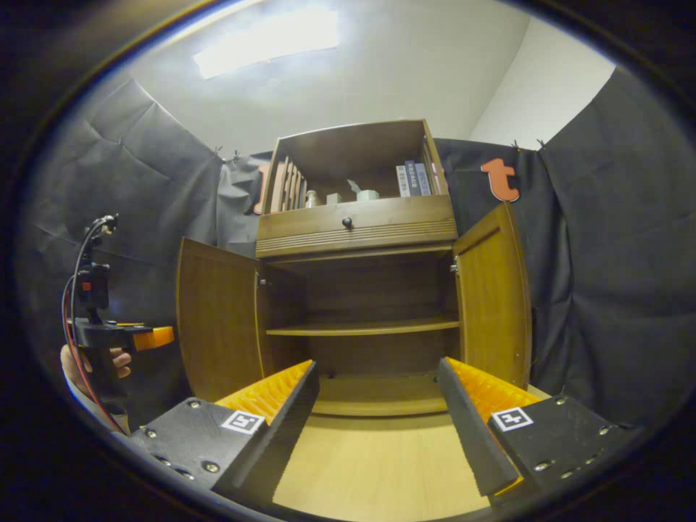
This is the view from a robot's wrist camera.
Query: distance camera point (340,140)
Measure in centimeters.
Result: about 67.4 centimetres
Query: How far off is point (353,225) from whoever took this picture in centimeters?
Result: about 52.0 centimetres
Query: what's the real distance point (340,140) to point (200,284)
Measure in centimeters.
Result: about 63.1 centimetres
Query: Is it the case that point (393,442) is closer to the camera than point (289,336)? True or false?
Result: true
Query: For this image, determine the depth of point (200,284). Measure in centimeters.
Result: about 36.0 centimetres
Query: How far is point (341,298) from me, looking through this camera in centimeters?
Result: about 79.7 centimetres
Query: Estimate how far from the lens point (490,336) is. Measure in centimeters.
Result: about 30.4 centimetres
